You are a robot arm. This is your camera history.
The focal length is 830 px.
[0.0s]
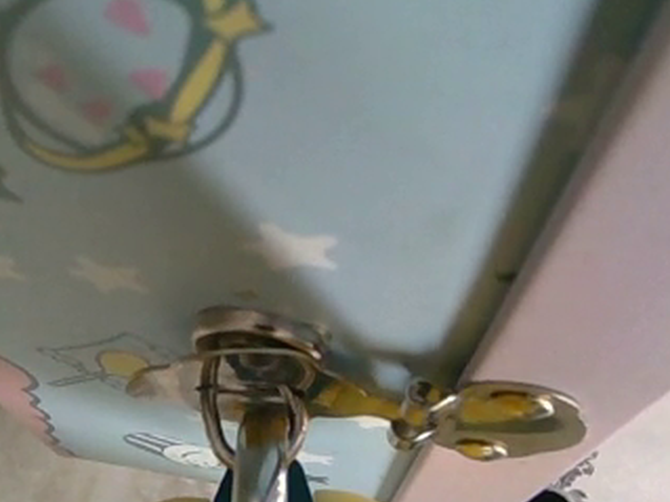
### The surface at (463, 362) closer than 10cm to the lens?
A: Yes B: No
A: Yes

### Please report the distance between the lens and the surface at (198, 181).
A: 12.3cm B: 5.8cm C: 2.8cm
B: 5.8cm

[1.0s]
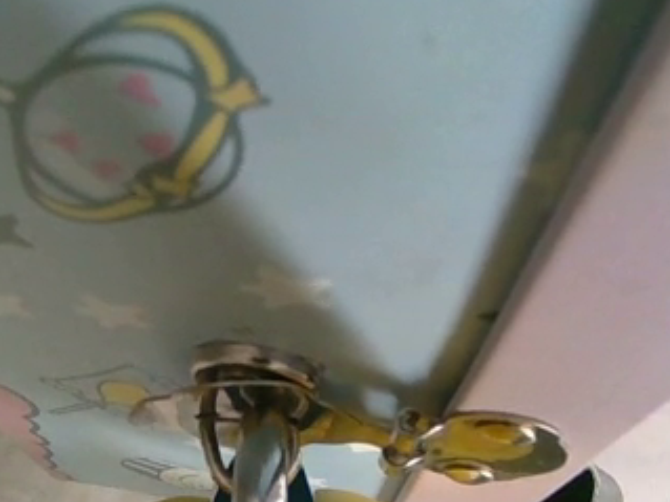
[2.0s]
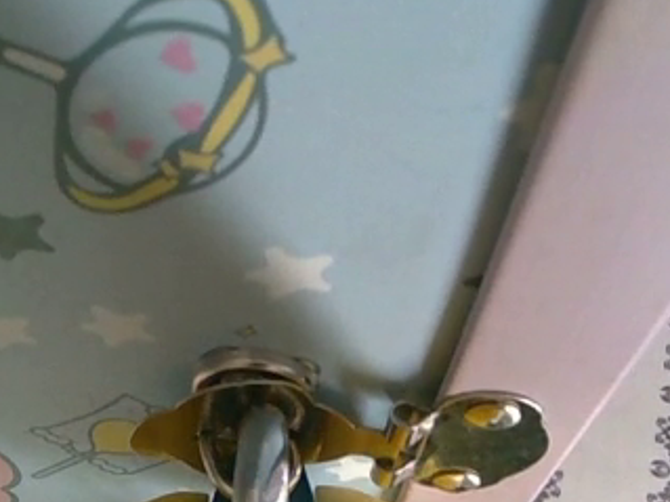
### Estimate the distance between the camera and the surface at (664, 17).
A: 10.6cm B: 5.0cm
B: 5.0cm

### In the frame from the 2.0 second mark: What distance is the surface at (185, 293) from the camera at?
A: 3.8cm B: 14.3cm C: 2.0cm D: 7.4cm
D: 7.4cm

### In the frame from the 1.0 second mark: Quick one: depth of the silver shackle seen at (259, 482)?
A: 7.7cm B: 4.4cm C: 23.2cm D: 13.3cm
A: 7.7cm

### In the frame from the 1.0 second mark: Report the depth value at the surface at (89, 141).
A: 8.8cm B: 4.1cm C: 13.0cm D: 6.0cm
D: 6.0cm

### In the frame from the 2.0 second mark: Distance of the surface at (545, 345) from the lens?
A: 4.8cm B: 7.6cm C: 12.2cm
B: 7.6cm

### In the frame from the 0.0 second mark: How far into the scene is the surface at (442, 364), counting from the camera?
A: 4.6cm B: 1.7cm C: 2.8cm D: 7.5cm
D: 7.5cm

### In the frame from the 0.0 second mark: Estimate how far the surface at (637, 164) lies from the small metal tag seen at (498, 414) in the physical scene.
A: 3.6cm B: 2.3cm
A: 3.6cm

